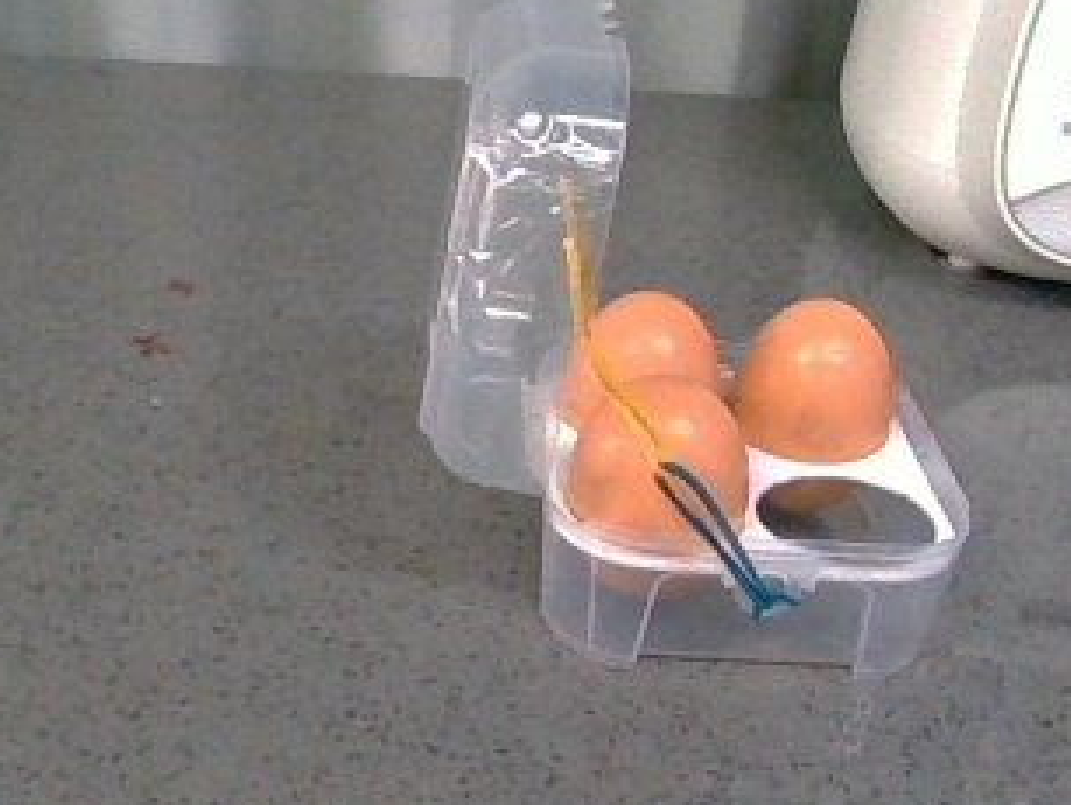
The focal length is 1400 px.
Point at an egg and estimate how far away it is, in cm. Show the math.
Location: (813, 386)
Endpoints: (736, 379), (894, 379)
Span in pixels = 894 - 736 = 158 px
Physical span ≈ 3.9 cm
Depth = focal length * physical span / span in pixels = 1400 * 3.9 / 158 = 34.6 cm
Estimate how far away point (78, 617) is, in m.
0.338
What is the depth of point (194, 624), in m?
0.337
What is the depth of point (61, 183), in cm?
60.5
